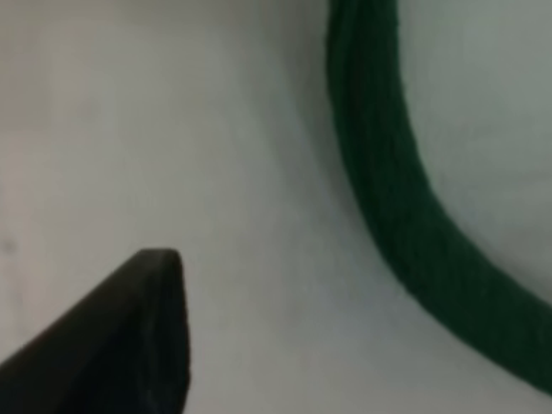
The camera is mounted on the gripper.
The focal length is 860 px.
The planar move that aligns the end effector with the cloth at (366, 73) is 0.9 cm left and 1.0 cm up.
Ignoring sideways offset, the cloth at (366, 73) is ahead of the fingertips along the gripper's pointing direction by 6.8 cm.
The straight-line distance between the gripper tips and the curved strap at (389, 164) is 6.7 cm.
